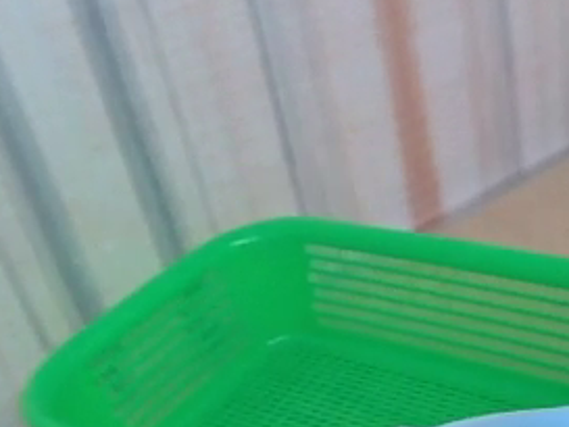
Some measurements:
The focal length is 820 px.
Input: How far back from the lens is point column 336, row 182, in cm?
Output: Approx. 76.2 cm
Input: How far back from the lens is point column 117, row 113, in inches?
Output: Approx. 25.1 in
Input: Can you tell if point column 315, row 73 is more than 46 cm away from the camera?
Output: Yes
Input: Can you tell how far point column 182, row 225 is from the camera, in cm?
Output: Approx. 68.8 cm
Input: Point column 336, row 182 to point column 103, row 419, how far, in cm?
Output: Approx. 31.8 cm
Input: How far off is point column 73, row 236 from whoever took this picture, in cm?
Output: Approx. 64.2 cm
